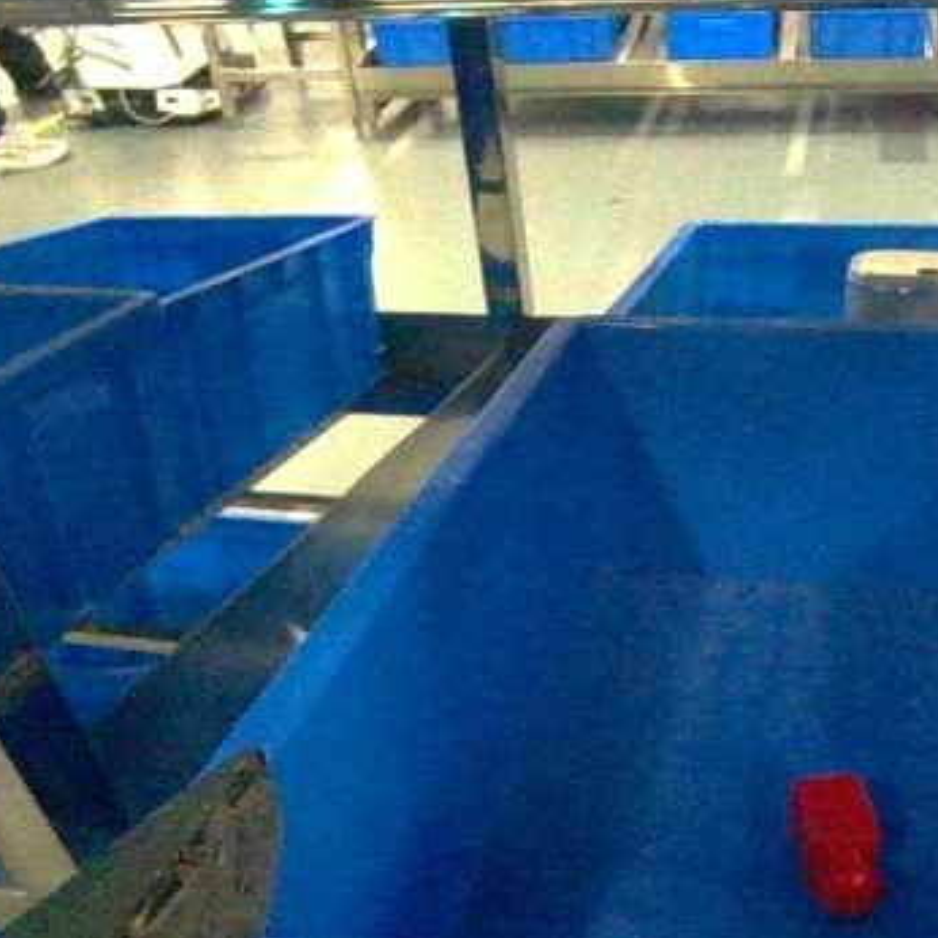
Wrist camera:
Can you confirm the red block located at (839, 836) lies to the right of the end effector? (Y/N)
Y
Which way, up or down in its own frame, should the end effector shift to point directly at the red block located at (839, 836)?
You'd move down.
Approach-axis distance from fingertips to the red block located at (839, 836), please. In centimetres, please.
It's 25.5 centimetres.
